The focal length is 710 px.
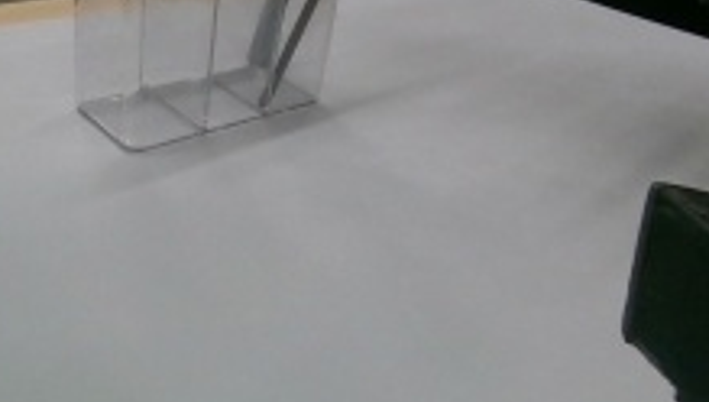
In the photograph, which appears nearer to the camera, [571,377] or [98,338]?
[98,338]

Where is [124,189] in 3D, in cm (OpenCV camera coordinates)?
(-9.9, -0.5, 29.1)

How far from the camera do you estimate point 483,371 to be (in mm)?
246

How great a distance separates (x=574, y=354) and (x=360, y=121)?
17.4 centimetres

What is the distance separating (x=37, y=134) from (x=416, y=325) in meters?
0.196

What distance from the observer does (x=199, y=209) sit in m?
0.290

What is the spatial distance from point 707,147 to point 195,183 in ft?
0.976

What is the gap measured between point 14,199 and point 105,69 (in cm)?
7.7

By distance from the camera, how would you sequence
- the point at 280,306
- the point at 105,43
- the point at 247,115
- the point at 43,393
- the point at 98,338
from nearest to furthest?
the point at 43,393 < the point at 98,338 < the point at 280,306 < the point at 105,43 < the point at 247,115

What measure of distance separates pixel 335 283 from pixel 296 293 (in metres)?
0.017

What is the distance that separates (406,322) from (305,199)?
8.0cm

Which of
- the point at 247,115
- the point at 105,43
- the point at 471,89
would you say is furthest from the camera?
the point at 471,89

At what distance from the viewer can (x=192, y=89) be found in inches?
12.70

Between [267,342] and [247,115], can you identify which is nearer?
[267,342]

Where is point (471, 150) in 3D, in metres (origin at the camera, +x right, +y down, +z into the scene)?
(0.059, -0.027, 0.382)

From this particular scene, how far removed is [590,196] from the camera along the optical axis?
1.197 ft

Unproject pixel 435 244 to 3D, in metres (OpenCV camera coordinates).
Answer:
(0.032, 0.018, 0.303)

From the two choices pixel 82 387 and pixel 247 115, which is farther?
pixel 247 115

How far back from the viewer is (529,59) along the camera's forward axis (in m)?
0.517

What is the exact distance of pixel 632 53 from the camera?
22.24 inches

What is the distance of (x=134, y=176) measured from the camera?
301 millimetres

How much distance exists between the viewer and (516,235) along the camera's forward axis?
1.056 feet

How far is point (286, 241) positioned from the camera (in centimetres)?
28.4
